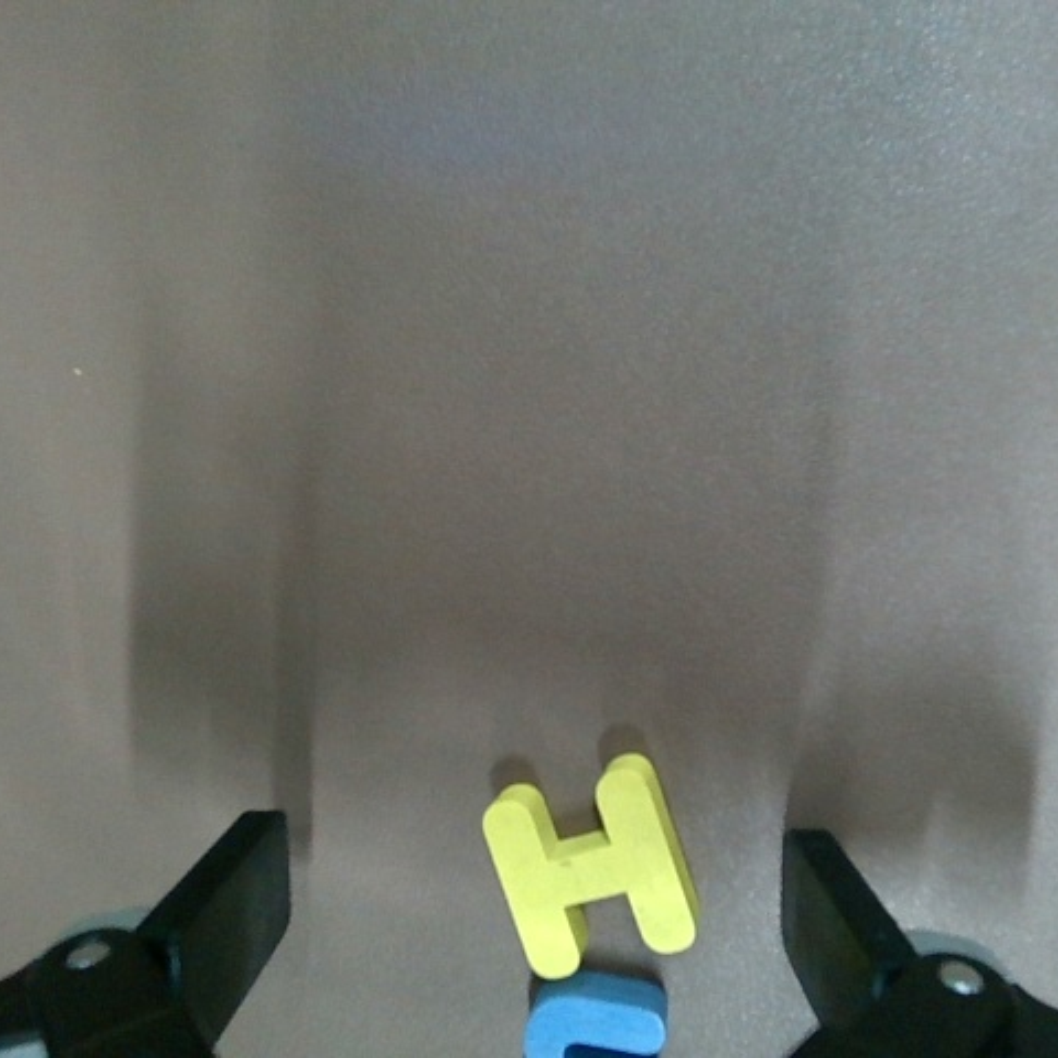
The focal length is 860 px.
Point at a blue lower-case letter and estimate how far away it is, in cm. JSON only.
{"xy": [605, 1012], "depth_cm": 14.4}
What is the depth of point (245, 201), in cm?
14.9
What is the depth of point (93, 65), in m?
0.151
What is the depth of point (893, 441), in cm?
13.5
